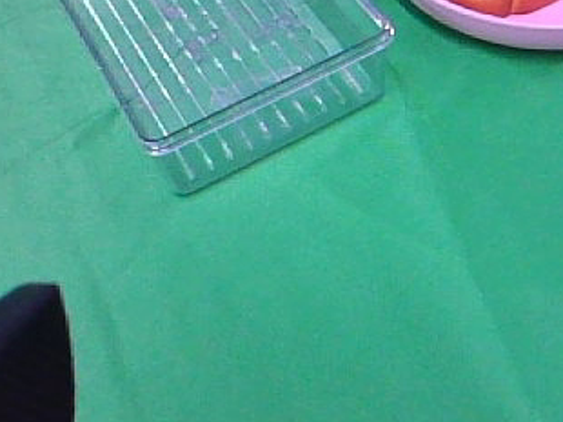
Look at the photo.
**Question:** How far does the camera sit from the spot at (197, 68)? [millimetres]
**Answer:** 493 millimetres

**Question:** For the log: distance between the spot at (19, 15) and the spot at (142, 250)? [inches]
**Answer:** 7.6 inches

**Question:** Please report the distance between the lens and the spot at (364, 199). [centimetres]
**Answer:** 42.9 centimetres

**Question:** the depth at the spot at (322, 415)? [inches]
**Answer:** 14.7 inches

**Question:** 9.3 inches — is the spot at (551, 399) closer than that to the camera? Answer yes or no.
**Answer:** No

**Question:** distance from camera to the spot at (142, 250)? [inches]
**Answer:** 17.0 inches

